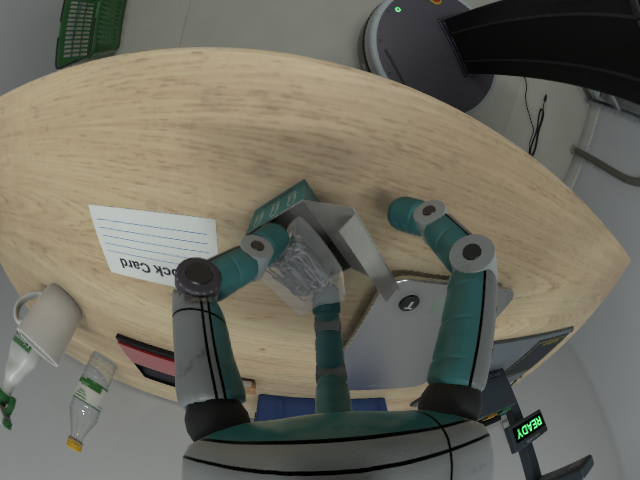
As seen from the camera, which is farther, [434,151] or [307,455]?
[434,151]

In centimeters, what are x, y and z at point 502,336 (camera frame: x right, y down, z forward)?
(28.9, 15.3, 28.4)

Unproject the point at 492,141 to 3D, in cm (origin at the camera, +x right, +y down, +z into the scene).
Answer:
(11.7, -6.7, 12.5)

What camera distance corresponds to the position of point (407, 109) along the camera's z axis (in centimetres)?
11.7

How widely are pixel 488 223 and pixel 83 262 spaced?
39.3 cm

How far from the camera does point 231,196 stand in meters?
0.144

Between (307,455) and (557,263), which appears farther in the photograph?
(557,263)

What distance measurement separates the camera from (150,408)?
1.245 feet

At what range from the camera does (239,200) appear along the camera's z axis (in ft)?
0.477

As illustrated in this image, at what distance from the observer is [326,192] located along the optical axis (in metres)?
0.145

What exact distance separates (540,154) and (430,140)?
159.5 cm

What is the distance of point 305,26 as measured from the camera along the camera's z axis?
2.238ft

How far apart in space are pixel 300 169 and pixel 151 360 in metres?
0.334

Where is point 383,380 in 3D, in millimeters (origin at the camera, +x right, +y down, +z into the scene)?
(84, 187, 276)

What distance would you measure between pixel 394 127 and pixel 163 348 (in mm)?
357

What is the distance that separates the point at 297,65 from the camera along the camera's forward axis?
0.335 ft

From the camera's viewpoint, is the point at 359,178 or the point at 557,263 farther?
the point at 557,263

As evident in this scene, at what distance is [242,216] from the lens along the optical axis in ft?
0.499

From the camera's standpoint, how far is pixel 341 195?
14.7 cm

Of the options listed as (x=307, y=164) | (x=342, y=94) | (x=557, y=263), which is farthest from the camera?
(x=557, y=263)

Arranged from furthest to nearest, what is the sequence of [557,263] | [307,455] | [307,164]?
[557,263], [307,164], [307,455]

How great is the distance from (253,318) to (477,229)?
211 millimetres

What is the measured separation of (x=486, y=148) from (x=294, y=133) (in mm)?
127
